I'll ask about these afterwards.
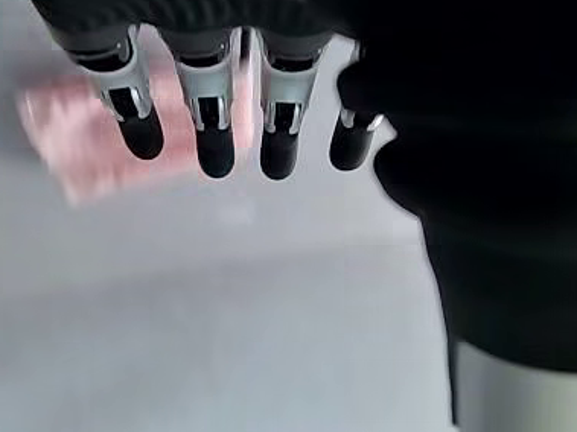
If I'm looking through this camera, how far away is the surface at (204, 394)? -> 1.040 metres
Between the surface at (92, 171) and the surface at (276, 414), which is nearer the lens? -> the surface at (92, 171)
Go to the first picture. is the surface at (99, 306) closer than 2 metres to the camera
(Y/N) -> Y
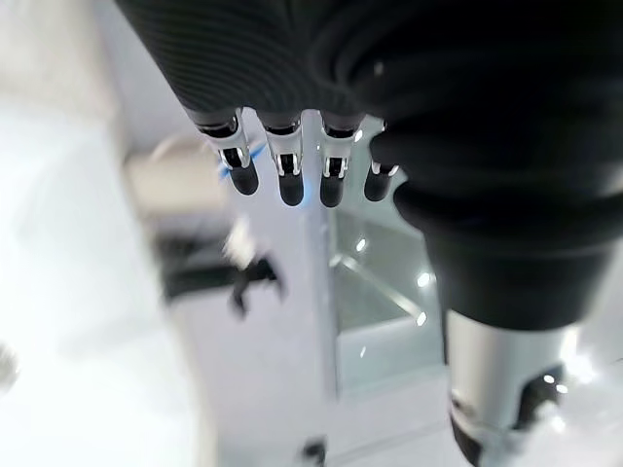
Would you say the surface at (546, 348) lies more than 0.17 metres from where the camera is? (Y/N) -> N
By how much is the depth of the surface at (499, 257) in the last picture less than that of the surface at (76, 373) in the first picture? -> 0.963 metres
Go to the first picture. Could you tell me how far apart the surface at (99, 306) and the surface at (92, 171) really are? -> 0.550 metres
